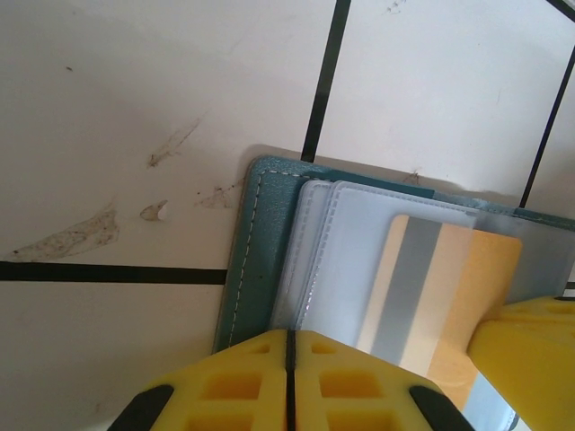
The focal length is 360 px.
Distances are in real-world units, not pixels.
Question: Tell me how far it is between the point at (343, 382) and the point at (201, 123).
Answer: The Euclidean distance from the point at (343, 382) to the point at (201, 123) measures 0.061m.

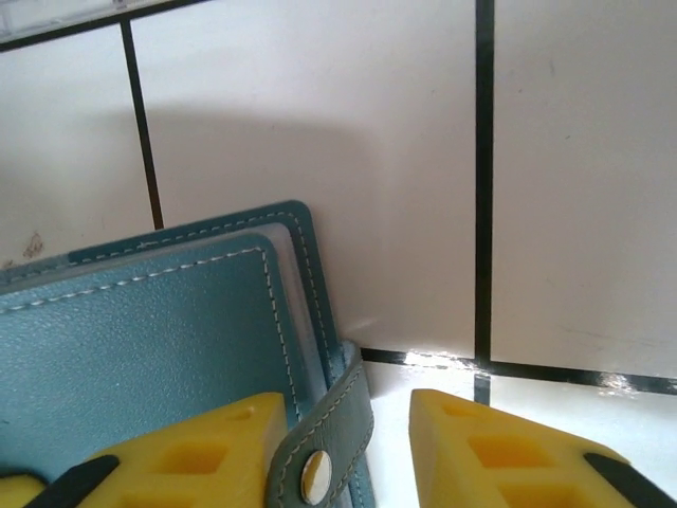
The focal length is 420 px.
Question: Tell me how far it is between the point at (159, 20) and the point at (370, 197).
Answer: The Euclidean distance from the point at (159, 20) to the point at (370, 197) measures 0.079m.

